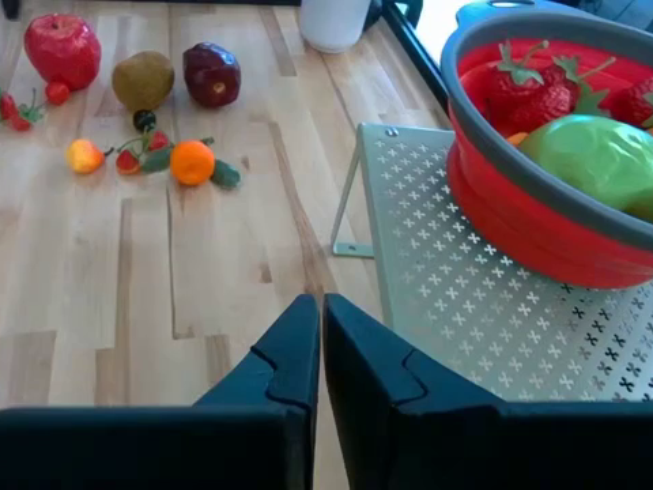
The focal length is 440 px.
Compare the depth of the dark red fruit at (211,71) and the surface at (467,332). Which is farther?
dark red fruit at (211,71)
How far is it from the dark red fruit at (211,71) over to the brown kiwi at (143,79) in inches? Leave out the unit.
2.9
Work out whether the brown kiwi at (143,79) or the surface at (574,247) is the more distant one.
brown kiwi at (143,79)
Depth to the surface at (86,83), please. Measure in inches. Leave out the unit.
19.3
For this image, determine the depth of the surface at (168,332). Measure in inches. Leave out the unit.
13.4
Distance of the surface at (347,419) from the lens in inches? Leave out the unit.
3.3
